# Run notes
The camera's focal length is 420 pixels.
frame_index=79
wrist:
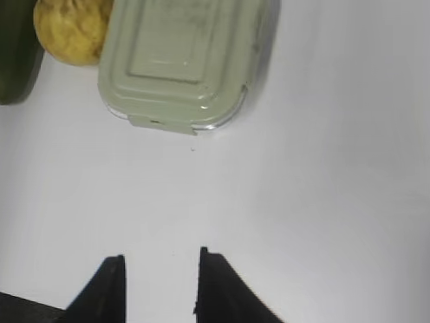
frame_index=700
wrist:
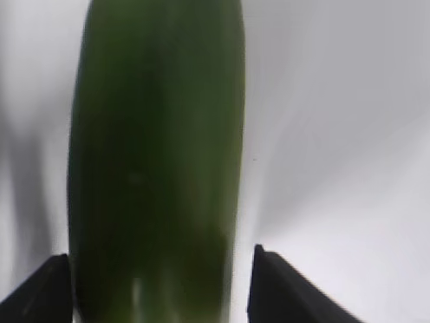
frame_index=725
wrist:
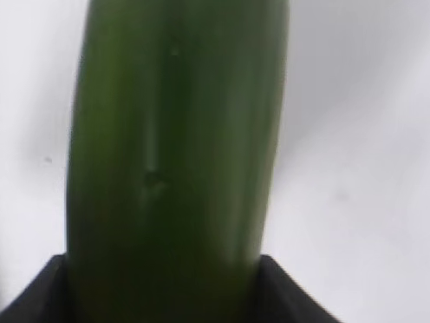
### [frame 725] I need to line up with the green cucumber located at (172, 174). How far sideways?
Right 0.002 meters

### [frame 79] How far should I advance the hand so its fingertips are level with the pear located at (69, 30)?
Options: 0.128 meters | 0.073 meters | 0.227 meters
0.227 meters

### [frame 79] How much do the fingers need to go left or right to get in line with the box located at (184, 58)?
Right 0.018 meters

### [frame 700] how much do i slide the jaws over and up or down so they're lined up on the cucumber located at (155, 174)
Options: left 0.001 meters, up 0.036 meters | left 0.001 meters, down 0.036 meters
left 0.001 meters, up 0.036 meters

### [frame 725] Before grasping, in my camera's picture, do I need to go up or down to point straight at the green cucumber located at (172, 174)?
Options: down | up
up

